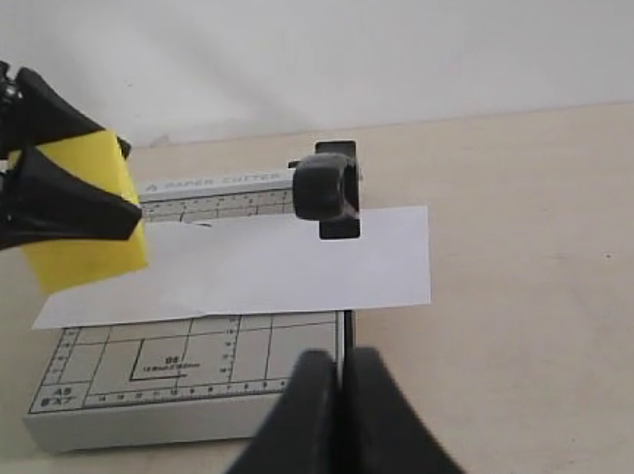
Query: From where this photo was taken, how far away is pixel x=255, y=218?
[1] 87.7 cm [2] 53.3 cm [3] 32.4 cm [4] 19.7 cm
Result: [2] 53.3 cm
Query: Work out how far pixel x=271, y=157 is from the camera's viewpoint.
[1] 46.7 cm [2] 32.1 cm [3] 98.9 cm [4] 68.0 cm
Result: [4] 68.0 cm
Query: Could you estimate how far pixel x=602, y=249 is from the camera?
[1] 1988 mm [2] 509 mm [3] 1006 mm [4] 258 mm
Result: [2] 509 mm
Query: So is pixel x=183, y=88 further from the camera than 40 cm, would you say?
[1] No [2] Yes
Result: [2] Yes
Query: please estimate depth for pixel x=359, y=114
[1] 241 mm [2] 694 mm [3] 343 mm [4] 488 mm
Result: [2] 694 mm
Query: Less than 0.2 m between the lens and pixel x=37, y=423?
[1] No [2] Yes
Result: [1] No
